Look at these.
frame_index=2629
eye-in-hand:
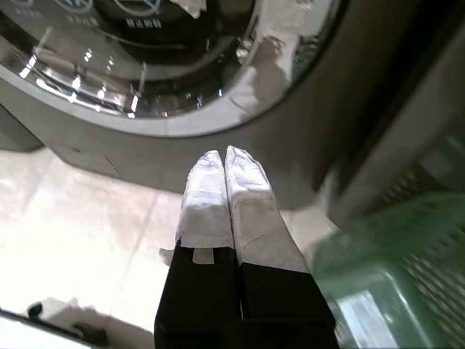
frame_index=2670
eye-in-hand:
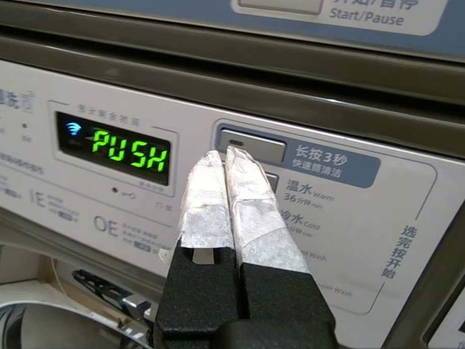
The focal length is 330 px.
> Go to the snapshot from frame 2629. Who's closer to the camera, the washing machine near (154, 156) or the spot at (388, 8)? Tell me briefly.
Going with the spot at (388, 8).
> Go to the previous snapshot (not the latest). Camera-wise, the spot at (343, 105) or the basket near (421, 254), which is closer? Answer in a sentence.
The spot at (343, 105) is closest.
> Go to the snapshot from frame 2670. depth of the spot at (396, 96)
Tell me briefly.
13.3 centimeters.
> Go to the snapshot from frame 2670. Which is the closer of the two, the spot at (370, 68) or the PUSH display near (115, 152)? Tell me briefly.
The spot at (370, 68), it seems.
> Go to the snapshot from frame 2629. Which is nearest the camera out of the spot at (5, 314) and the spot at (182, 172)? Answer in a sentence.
The closer one is the spot at (5, 314).
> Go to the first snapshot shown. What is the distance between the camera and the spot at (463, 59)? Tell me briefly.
33.6 centimeters or so.
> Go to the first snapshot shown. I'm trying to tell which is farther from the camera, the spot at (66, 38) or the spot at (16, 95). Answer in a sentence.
The spot at (16, 95) lies farther out.
